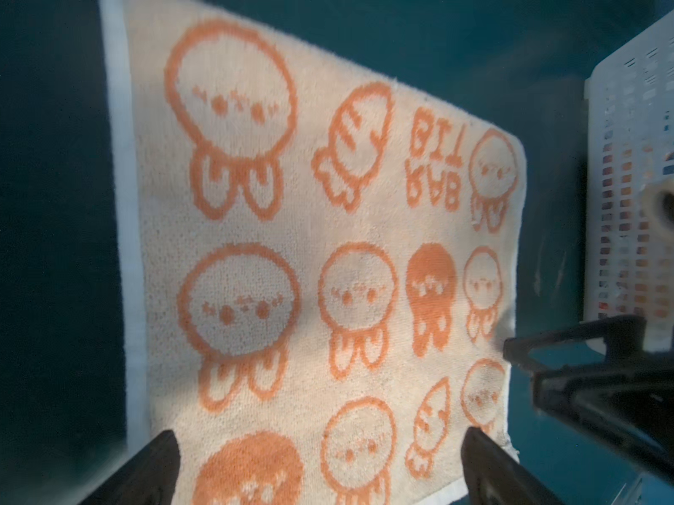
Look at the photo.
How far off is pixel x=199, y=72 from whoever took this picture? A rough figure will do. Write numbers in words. four inches
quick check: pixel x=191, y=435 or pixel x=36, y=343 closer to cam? pixel x=36, y=343
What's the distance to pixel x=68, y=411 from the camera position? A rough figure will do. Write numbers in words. three inches
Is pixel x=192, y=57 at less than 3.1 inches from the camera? no
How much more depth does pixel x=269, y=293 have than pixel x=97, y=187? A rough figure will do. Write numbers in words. one inch
